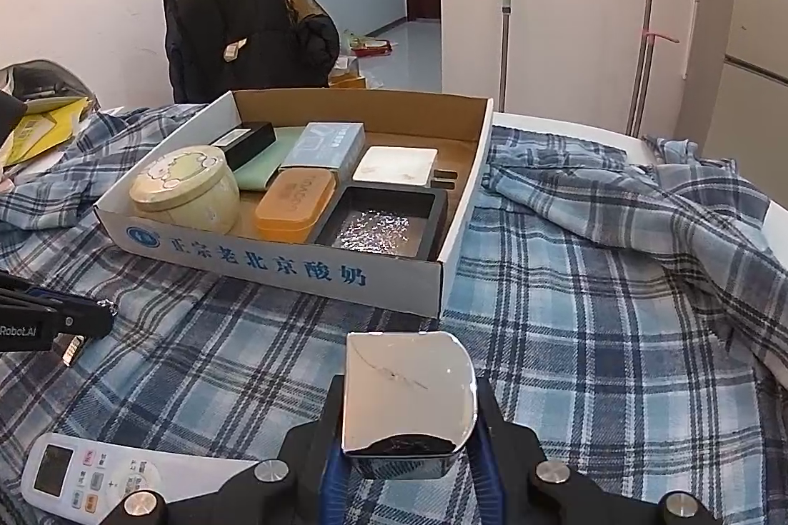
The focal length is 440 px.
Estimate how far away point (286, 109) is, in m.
0.357
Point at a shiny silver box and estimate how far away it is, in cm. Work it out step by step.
Position in the image: (407, 396)
Edge pixels: (342, 405), (478, 405)
Size in pixels = 478 − 342 = 136 px
Real size ≈ 3.0 cm
Depth = focal length × real size ÷ size in pixels = 440 × 3.0 ÷ 136 = 9.7 cm
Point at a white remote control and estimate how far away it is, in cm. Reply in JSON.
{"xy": [121, 474], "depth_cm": 13.9}
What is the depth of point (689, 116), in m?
1.142
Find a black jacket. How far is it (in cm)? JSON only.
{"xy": [243, 21], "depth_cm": 123.0}
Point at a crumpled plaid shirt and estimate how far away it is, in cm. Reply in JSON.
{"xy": [679, 221], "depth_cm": 20.2}
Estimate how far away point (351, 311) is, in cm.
22.3
